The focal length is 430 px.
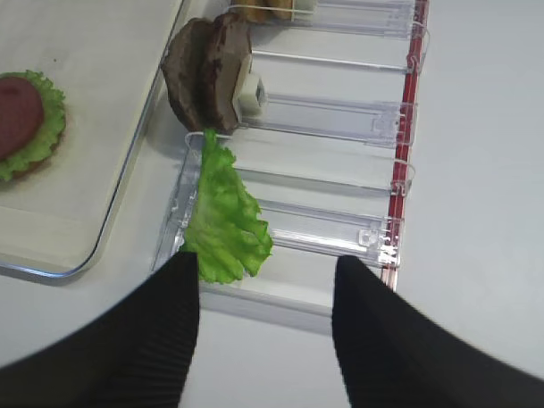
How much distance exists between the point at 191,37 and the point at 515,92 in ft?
0.887

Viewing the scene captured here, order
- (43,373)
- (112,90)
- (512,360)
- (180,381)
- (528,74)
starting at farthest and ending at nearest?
(112,90)
(528,74)
(512,360)
(180,381)
(43,373)

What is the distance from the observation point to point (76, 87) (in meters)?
0.421

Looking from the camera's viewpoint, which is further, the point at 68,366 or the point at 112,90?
the point at 112,90

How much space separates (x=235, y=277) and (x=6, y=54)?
34.3 centimetres

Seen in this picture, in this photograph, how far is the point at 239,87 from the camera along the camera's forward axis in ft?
1.133

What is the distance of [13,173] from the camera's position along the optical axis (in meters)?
0.375

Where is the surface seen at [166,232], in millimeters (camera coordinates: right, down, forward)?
(-88, 24, 364)

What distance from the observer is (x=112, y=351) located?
7.0 centimetres

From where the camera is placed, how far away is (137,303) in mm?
88

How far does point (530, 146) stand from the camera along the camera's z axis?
350 millimetres

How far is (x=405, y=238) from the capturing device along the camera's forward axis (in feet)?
1.110

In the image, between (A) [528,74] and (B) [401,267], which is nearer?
(B) [401,267]

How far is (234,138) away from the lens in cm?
38.5

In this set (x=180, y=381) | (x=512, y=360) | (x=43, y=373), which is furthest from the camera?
(x=512, y=360)

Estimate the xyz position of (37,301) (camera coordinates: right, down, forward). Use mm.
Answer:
(-189, 78, 359)

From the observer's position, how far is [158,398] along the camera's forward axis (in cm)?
8.5

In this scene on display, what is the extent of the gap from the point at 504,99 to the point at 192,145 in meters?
0.269

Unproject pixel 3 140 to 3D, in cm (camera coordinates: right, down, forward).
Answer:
(-23.1, -5.5, 37.6)

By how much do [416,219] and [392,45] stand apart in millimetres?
166

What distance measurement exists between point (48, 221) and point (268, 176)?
0.192 metres

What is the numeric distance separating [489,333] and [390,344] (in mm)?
278
